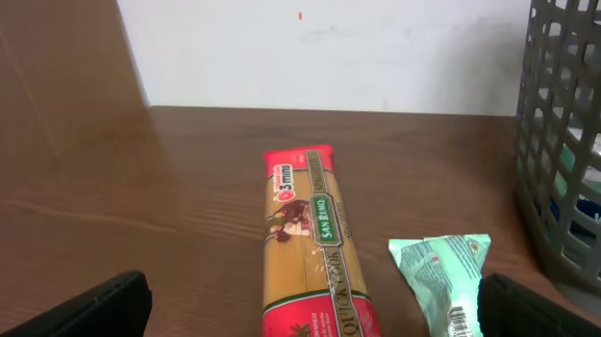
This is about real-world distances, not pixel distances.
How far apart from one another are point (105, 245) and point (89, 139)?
0.318 metres

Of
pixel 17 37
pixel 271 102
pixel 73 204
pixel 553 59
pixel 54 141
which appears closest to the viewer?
pixel 553 59

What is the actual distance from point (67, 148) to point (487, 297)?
659mm

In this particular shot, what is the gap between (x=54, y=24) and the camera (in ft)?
1.756

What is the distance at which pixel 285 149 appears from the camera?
1.727 ft

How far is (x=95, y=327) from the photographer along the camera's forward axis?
7.6 centimetres

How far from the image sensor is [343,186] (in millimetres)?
427

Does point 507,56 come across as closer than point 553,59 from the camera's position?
No

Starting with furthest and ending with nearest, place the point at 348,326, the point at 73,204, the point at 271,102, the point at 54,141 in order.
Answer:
the point at 271,102 → the point at 54,141 → the point at 73,204 → the point at 348,326

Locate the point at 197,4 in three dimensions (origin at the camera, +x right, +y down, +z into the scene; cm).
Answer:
(-18.2, -29.0, 60.4)

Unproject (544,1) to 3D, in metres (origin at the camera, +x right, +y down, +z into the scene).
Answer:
(0.206, -0.141, 0.277)

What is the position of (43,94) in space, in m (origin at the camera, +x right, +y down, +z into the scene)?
(-0.395, -0.114, 0.530)

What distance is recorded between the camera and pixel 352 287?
26.1cm

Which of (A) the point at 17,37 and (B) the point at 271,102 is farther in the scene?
(B) the point at 271,102

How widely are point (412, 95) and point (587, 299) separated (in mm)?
405

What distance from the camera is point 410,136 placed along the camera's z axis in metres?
0.522

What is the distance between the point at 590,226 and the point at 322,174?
0.818ft

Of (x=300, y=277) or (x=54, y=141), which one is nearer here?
(x=300, y=277)

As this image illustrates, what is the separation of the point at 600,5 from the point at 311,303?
0.269 m

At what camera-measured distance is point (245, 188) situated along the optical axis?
0.445 meters

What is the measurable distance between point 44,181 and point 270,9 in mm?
442

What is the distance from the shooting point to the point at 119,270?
34.2cm

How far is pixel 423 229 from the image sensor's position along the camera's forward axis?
1.139ft
